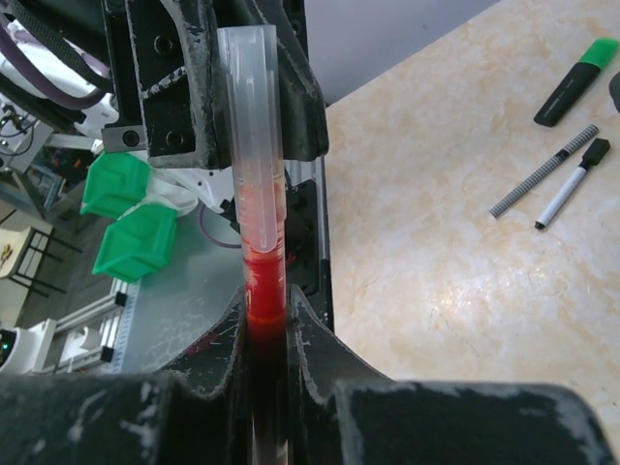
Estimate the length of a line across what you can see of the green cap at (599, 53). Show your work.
Real size ≈ 3.4 cm
Edge pixels: (592, 63), (613, 38)
Size in pixels = √((613 − 592)² + (63 − 38)²) = 33 px
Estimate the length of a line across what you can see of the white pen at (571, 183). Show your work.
Real size ≈ 10.5 cm
Edge pixels: (537, 227), (605, 140)
Size in pixels = √((605 − 537)² + (227 − 140)²) = 110 px
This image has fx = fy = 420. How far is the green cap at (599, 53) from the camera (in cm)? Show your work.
Distance from the camera = focal length × real size / size in pixels = 420 × 3.4 / 33 = 43.3 cm
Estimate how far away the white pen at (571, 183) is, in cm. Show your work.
Distance from the camera = focal length × real size / size in pixels = 420 × 10.5 / 110 = 40.1 cm
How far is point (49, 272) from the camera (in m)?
3.69
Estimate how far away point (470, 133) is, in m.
0.52
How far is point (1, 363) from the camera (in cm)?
93.8
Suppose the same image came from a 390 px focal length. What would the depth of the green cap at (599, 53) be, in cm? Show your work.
Distance from the camera = focal length × real size / size in pixels = 390 × 3.4 / 33 = 40.2 cm
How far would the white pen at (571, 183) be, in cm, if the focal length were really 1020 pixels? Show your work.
Distance from the camera = focal length × real size / size in pixels = 1020 × 10.5 / 110 = 97.4 cm
